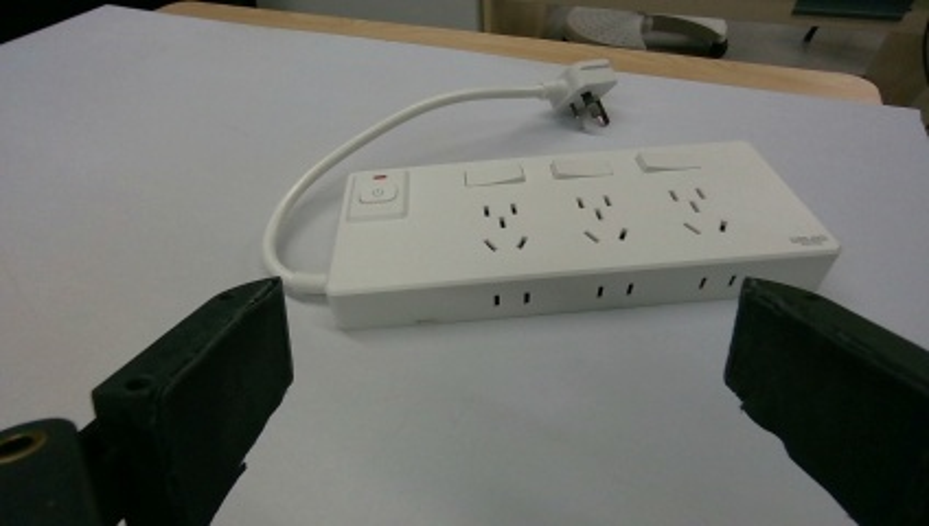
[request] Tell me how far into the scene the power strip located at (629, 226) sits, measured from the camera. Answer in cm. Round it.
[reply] 21
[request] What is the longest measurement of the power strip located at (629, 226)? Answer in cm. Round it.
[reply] 21
